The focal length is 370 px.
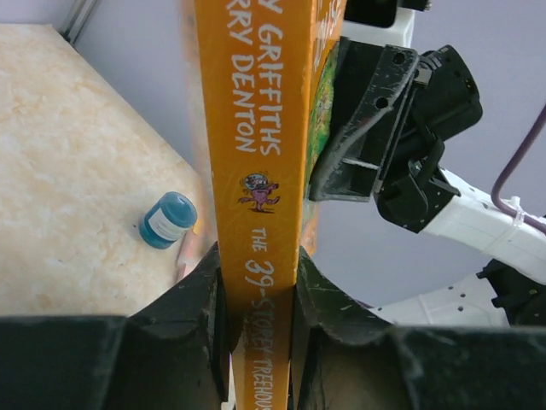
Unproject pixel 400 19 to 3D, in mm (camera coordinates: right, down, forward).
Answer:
(88, -128, 255)

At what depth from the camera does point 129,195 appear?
60.3cm

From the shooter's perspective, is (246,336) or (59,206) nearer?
(246,336)

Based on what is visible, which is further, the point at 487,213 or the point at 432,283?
the point at 432,283

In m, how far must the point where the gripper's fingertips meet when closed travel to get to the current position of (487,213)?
0.32

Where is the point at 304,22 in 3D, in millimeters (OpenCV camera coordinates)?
(5, -32, 65)

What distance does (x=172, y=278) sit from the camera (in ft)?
1.85

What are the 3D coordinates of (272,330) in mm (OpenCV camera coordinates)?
(0, 38, 112)

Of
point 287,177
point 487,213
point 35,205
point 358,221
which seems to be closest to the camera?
point 287,177

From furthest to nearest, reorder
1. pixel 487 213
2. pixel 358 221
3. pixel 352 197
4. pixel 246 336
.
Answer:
pixel 358 221 → pixel 487 213 → pixel 352 197 → pixel 246 336

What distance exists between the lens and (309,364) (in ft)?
0.26

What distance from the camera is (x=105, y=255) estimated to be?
1.648 ft

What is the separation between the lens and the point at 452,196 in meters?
0.36

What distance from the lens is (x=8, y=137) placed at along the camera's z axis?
0.50 meters

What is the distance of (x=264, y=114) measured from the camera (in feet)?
0.25

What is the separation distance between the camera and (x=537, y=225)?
0.40 m

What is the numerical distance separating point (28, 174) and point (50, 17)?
0.42 meters

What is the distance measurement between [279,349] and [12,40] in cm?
76.0

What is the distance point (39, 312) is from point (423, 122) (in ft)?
1.45

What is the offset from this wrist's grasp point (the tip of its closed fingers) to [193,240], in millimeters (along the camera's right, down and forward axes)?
(-133, 42, 485)

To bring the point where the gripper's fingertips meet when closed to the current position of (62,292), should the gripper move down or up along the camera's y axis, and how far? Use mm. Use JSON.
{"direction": "down", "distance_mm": 85}

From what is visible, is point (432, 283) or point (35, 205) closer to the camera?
point (35, 205)

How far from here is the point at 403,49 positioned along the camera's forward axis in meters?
0.24

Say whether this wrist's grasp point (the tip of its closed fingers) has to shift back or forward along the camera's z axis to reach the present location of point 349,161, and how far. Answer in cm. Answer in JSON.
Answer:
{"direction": "forward", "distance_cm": 8.9}

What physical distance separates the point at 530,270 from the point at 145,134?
2.193 feet

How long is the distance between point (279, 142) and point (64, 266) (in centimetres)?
46.5

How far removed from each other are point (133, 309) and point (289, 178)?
46.8 centimetres
